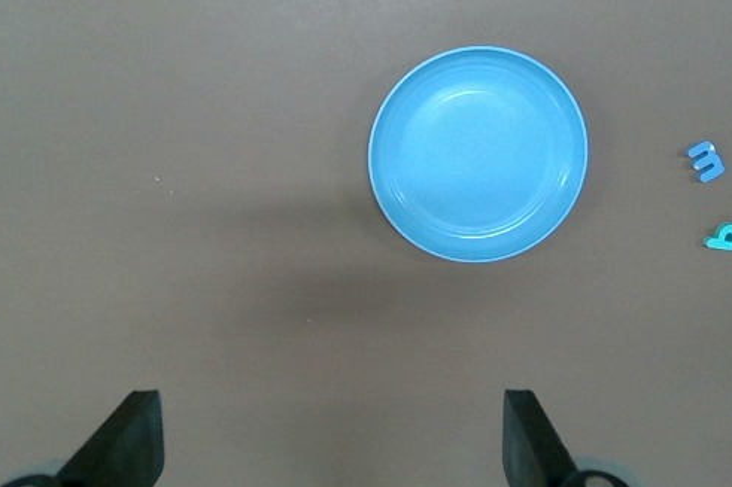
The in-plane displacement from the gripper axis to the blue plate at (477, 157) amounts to 10.8 cm right and 5.5 cm up.
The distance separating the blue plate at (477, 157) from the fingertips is 39.6 cm.
